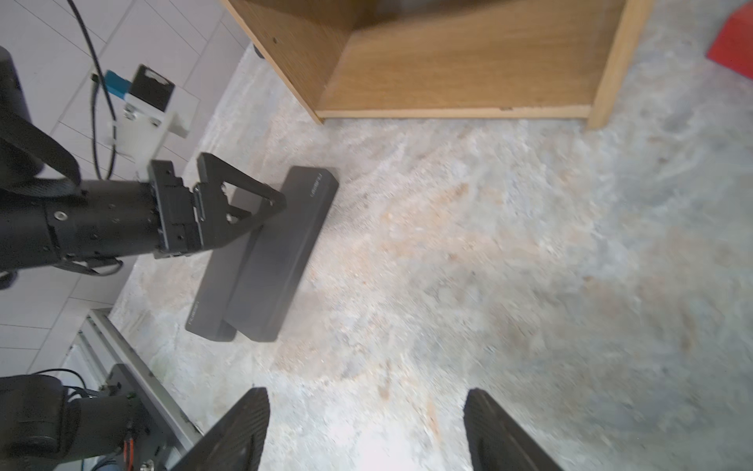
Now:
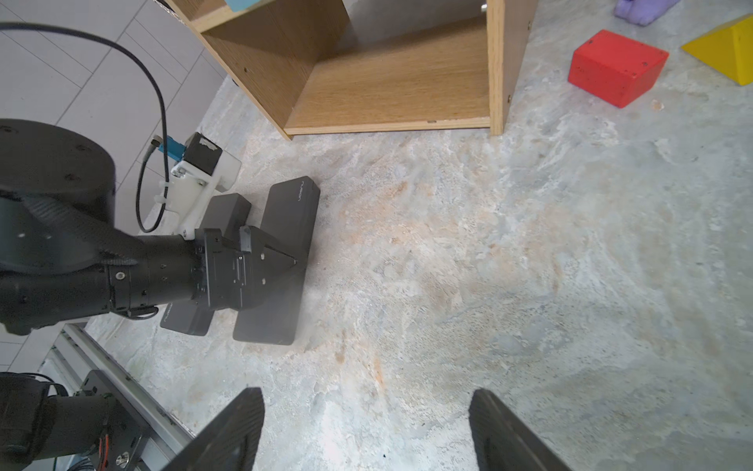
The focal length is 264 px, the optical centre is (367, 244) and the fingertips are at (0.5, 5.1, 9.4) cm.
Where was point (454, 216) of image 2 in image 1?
[533, 234]
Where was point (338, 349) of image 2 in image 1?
[381, 382]
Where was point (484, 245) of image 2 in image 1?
[577, 276]
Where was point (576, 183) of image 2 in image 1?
[719, 202]
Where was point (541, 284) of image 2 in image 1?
[662, 338]
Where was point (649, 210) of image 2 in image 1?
out of view
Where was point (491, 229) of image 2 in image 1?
[586, 255]
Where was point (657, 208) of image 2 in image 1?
out of view
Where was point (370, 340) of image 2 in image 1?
[421, 377]
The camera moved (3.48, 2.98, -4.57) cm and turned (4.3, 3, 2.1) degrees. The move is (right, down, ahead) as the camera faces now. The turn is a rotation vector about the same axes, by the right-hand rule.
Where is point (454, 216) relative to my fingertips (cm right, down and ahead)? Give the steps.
In image 1: (533, 234)
Lens distortion: small
Corrected for the turn = (533, 234) rotated by (-4.3, -3, -2.1) degrees = (514, 248)
Disparity in x = 514 - 454 = 60 px
Pixels from centre = 514 - 367 = 147 px
Depth = (focal length × move right - pixels from centre × move ahead) / disparity = (264 × 3.48 - 147 × (-4.57)) / 60 = (918.72 - (-671.79)) / 60 = 1590.51 / 60 = 26.5 cm
Right of the camera ≈ 8.8 cm
Down from the camera ≈ -2.6 cm
From the fingertips = (right, down, depth) - fingertips = (8.8, -2.6, 26.5) - (0.5, 5.1, 9.4) = (8.3, -7.7, 17.1) cm
Between the fingers? no
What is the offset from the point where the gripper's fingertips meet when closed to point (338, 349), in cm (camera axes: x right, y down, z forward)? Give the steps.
In image 1: (381, 382)
Lens distortion: small
Corrected for the turn = (381, 382) rotated by (-4.3, -3, -2.1) degrees = (373, 408)
Disparity in y = 408 - 349 = 59 px
Pixels from centre = 408 - 244 = 164 px
Depth = (focal length × move down - pixels from centre × move ahead) / disparity = (264 × 2.98 - 164 × (-4.57)) / 59 = (786.72 - (-749.48)) / 59 = 1536.2 / 59 = 26.0 cm
Right of the camera ≈ -2.8 cm
Down from the camera ≈ 9.6 cm
From the fingertips = (right, down, depth) - fingertips = (-2.8, 9.6, 26.0) - (0.5, 5.1, 9.4) = (-3.3, 4.5, 16.6) cm
Between the fingers? no
